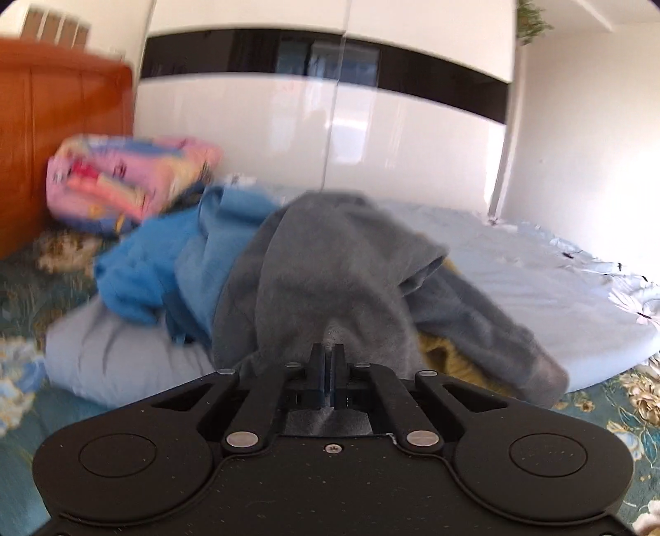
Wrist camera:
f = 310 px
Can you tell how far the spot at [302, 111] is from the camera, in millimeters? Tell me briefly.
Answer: I'd say 1365mm.
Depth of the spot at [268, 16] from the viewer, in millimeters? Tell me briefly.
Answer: Roughly 1113mm from the viewpoint.
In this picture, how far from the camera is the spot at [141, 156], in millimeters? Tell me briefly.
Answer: The depth is 665mm.
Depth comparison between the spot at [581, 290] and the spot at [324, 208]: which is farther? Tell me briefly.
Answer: The spot at [581, 290], by depth.
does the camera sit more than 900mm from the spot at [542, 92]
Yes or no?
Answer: yes
